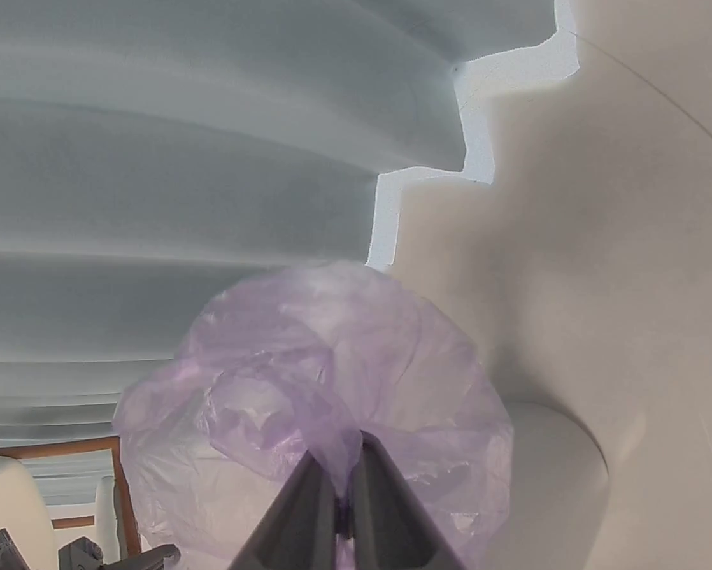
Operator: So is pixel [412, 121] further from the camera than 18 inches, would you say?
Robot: no
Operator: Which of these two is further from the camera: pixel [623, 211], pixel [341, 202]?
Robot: pixel [341, 202]
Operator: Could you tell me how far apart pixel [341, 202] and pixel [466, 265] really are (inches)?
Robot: 7.5 inches
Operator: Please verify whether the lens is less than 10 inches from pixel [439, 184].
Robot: no
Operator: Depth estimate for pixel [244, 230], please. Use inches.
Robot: 14.8 inches
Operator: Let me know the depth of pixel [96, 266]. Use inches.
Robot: 15.0 inches
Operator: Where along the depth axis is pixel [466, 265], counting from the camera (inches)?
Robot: 14.9 inches
